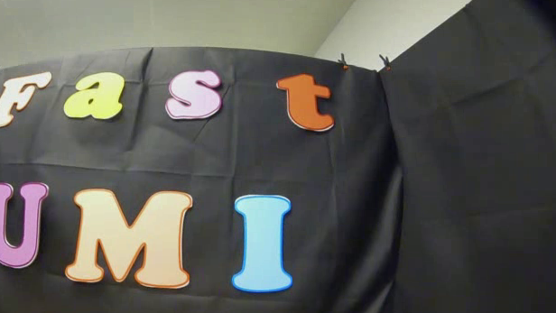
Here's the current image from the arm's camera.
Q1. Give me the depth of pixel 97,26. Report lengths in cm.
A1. 203.2 cm

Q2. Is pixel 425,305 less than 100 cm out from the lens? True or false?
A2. true

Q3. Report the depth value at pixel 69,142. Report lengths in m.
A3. 0.790 m

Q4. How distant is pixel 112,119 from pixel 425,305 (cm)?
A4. 122.3 cm

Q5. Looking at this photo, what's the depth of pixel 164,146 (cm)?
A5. 87.2 cm

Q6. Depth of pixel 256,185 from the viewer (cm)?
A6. 87.7 cm

